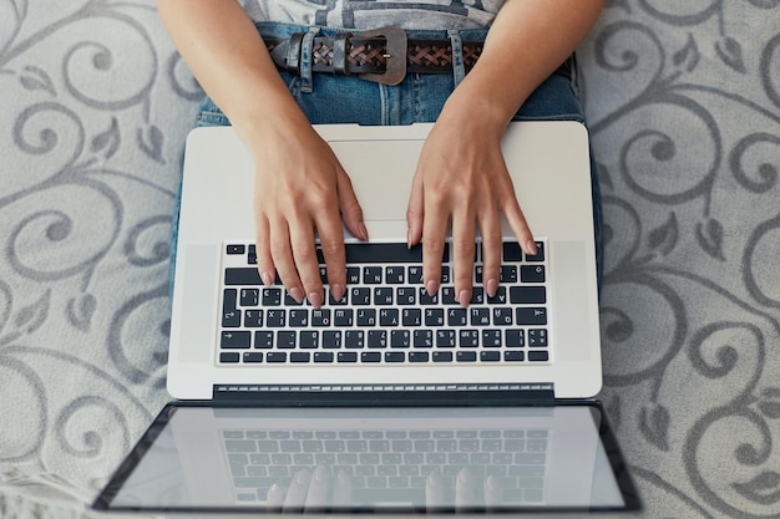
Which is farther out, the laptop screen located at (374, 459) or the belt buckle?
The belt buckle

Estimate the camera's range to the laptop keyboard located at (386, 313).
100.4 cm

I'd like the distance from the camera to the belt loop located at (307, 60).
109.5 cm

Give me the range from the camera to the black laptop key located at (383, 253).
101.7 cm

